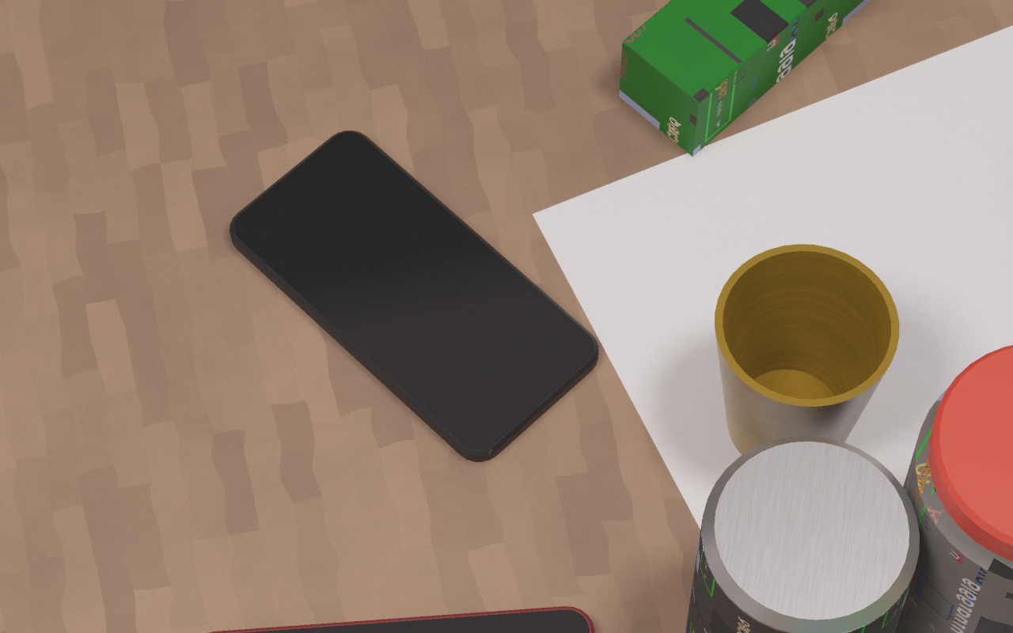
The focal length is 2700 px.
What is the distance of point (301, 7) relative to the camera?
3.778ft

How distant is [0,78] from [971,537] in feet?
1.537

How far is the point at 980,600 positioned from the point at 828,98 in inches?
10.97

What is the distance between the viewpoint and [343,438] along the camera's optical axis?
1054mm

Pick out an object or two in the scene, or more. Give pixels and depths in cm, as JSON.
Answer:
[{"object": "cup", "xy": [802, 343], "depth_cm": 104.8}, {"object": "phone", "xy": [415, 295], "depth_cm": 107.5}]

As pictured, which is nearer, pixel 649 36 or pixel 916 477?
pixel 916 477

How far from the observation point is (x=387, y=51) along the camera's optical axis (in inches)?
44.91

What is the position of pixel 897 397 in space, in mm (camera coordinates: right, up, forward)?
(154, -32, 1062)

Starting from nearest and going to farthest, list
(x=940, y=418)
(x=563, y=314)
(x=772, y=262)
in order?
(x=940, y=418) < (x=772, y=262) < (x=563, y=314)

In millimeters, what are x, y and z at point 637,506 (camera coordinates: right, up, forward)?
(50, -73, 1040)

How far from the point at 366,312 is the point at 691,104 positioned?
155 mm

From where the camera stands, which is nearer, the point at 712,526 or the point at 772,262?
the point at 712,526

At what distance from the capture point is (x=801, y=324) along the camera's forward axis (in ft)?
3.408

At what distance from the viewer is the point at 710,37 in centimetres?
109.3

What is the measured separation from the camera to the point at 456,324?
106.9cm

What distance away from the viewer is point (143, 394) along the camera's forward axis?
41.87 inches

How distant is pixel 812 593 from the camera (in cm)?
90.4

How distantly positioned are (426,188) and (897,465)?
0.223m
